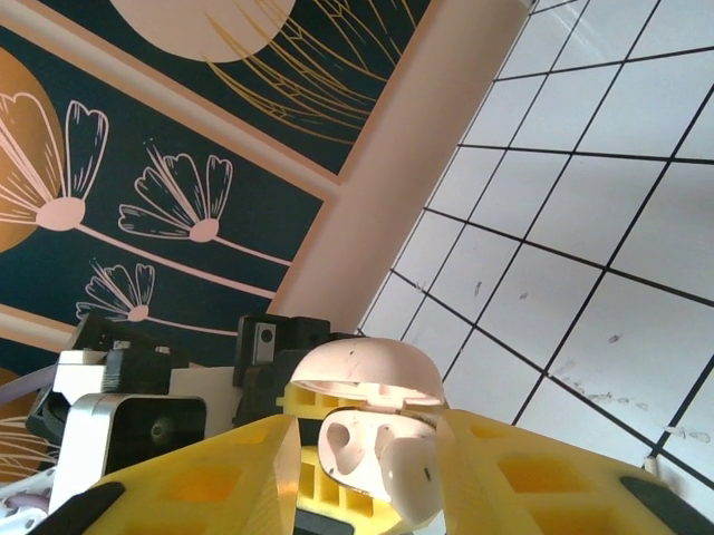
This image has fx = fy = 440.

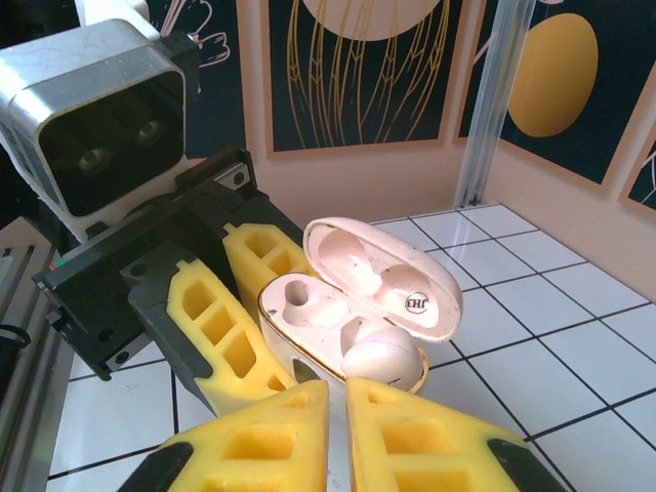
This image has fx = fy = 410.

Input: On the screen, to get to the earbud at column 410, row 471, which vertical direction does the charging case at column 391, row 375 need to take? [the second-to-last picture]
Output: Down
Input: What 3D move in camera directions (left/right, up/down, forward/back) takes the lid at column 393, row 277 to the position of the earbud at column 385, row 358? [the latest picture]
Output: Left by 0.2 inches, down by 0.7 inches and back by 0.9 inches
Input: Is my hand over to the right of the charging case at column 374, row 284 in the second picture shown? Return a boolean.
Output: False
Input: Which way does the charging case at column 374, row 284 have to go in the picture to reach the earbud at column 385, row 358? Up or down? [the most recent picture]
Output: Down
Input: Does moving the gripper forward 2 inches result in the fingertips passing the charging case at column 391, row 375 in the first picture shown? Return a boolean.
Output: True
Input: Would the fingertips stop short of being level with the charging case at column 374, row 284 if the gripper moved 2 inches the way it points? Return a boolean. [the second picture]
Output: False
